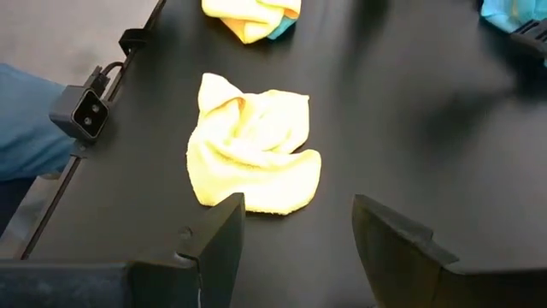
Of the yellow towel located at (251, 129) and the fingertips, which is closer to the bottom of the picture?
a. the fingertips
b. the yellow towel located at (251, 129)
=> a
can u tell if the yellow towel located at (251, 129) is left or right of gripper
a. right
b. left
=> b
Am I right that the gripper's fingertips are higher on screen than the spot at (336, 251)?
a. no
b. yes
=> b
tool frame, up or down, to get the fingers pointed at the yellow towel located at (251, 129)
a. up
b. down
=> b
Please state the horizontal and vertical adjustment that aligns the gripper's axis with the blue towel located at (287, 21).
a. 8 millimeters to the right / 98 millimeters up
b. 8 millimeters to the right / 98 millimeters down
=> a
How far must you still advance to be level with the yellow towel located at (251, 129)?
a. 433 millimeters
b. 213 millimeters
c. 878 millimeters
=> b
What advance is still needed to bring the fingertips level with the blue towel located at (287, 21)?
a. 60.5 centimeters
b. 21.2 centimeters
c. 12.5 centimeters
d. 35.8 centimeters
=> d
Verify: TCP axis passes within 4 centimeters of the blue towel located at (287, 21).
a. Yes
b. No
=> b
